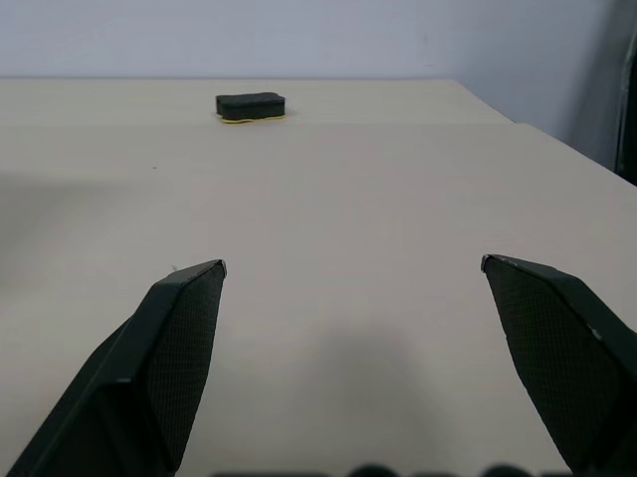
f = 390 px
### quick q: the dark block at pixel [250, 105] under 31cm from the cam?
No.

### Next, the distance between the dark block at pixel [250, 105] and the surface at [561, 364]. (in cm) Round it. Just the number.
38

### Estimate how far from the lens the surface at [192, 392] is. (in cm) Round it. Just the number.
8

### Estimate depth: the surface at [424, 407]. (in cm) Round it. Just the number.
13

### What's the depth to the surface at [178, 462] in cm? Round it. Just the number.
7

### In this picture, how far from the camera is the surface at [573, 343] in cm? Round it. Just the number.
7

